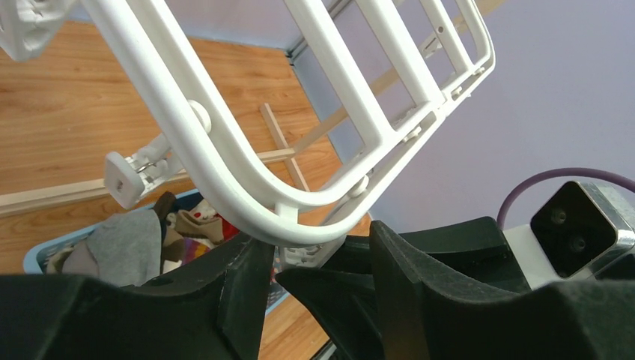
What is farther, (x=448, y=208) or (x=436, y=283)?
(x=448, y=208)

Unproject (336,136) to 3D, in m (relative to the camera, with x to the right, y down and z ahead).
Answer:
(0.041, -0.142, 0.989)

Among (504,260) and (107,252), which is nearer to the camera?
(504,260)

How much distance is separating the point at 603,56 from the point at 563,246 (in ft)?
2.097

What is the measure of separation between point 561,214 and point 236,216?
0.573 ft

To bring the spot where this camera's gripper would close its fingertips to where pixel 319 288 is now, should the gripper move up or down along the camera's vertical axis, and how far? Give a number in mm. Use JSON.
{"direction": "down", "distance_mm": 30}

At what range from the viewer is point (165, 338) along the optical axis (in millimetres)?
53

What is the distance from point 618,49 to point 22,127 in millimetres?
969

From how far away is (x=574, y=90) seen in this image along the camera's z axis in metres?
0.630

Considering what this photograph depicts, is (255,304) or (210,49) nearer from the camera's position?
(255,304)

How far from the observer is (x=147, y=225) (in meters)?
0.364

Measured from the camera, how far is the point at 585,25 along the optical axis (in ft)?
1.974

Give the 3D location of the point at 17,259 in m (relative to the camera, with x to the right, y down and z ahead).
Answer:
(-0.356, 0.089, 0.372)

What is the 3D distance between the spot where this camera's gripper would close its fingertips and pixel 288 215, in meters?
0.042

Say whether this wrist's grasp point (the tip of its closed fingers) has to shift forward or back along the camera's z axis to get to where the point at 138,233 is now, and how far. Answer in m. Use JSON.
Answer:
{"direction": "forward", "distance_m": 0.213}

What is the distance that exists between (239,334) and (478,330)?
6.4 centimetres

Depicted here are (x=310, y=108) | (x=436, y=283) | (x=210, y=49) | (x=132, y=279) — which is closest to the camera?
(x=436, y=283)

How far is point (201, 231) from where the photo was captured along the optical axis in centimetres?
41.2

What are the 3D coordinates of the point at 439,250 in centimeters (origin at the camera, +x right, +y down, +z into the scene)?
(6.3, 3.6, 17.4)

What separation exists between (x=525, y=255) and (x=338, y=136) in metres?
0.831

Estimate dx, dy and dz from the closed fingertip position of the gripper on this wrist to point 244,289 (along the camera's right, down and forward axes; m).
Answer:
(-0.022, 0.012, -0.058)

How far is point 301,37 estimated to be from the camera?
0.962 metres

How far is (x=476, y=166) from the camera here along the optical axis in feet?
2.523

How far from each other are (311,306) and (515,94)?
0.724 metres

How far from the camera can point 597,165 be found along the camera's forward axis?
632 millimetres

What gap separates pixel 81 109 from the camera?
1.604ft

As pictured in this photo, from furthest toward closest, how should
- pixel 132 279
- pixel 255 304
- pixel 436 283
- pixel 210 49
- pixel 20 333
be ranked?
pixel 210 49
pixel 132 279
pixel 255 304
pixel 436 283
pixel 20 333
